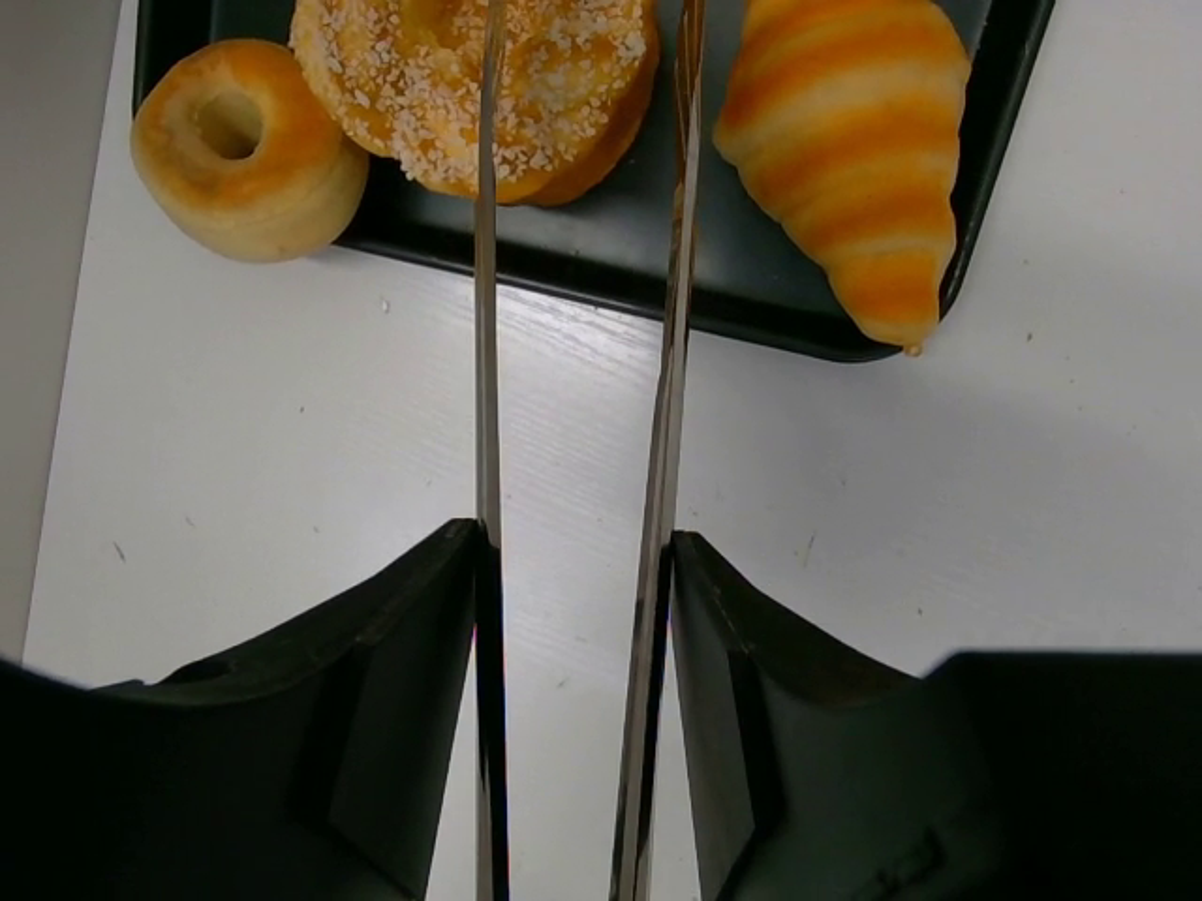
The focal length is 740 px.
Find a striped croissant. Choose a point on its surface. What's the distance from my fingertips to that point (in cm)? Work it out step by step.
Where the fingertips would meet: pixel (570, 540), depth ≈ 14.9 cm
Striped croissant: pixel (855, 151), depth ≈ 23.5 cm
Forward = object depth − fingertip depth = 23.5 − 14.9 = 8.6 cm
Right of the fingertips ≈ 8.8 cm
Down from the fingertips ≈ -11.5 cm
Distance = √(forward² + right² + down²) = √(8.6² + 8.8² + (-11.5)²) = 16.8 cm
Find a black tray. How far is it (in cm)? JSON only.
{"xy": [639, 263], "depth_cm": 30.5}
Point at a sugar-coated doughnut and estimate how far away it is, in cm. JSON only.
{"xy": [564, 76], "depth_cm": 22.4}
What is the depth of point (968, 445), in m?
0.30
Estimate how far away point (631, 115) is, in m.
0.26
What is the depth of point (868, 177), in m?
0.24
